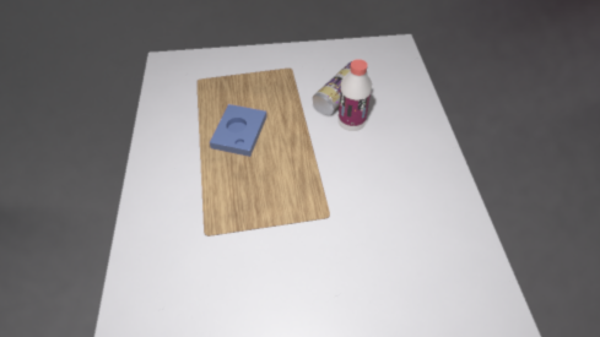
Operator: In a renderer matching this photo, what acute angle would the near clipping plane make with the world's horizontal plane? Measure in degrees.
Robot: 37
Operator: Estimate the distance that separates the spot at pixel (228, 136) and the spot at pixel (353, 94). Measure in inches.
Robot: 10
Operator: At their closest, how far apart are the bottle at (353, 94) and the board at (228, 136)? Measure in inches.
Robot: 6
